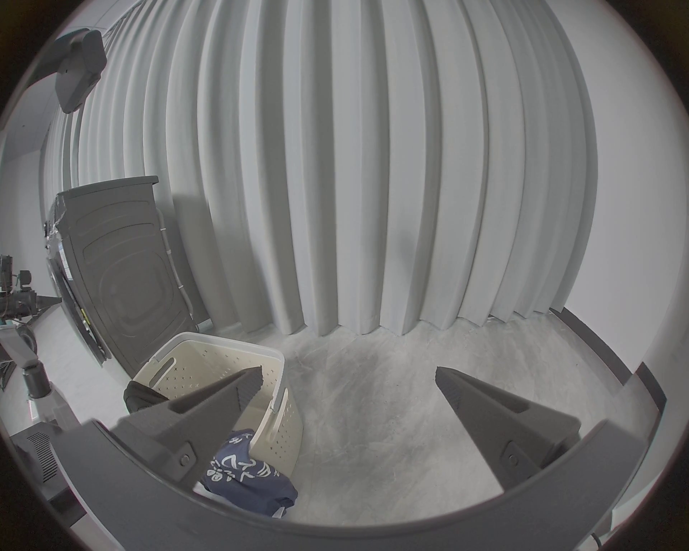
what depth is the spot at pixel (235,172) at
[inches] Round it. Number only. -> 25
Estimate how far from the lens the spot at pixel (313,371) is. [inches] Round it. Number only. -> 29
What's the camera depth reading for the spot at pixel (268,287), in inches? Round it. Number only. -> 32
